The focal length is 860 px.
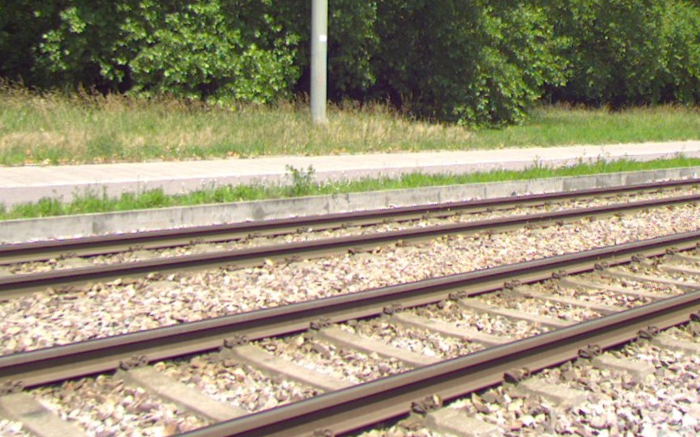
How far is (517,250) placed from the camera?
7881mm

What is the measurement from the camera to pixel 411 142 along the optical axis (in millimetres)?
18896

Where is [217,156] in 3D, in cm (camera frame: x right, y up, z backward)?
(-231, 106, -1504)

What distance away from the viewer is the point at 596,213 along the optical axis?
10282 millimetres

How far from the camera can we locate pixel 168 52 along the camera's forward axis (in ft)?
77.4

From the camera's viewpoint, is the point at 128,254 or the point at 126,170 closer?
the point at 128,254

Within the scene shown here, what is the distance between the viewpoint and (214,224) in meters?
8.49

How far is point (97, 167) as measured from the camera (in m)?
12.8

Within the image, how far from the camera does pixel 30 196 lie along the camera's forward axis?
9.57 metres

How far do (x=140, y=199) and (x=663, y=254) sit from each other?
527cm

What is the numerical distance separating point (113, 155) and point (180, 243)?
6216 mm

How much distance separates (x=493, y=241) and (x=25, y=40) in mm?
22744

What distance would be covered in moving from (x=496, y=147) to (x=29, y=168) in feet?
36.2

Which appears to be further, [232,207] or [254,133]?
[254,133]

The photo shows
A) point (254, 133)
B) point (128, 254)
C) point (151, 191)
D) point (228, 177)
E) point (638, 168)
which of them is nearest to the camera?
point (128, 254)

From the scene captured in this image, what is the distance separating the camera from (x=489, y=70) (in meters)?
31.8

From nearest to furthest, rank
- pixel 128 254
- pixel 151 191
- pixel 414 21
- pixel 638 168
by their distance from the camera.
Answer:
pixel 128 254 → pixel 151 191 → pixel 638 168 → pixel 414 21

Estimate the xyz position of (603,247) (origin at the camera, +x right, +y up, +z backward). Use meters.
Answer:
(2.23, -0.24, -7.63)

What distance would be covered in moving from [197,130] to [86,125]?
86.5 inches

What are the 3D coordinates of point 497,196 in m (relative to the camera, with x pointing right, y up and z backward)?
(2.14, 0.32, -12.46)

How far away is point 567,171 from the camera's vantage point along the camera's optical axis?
46.2ft

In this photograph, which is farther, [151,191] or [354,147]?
[354,147]

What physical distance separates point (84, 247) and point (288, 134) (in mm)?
9708
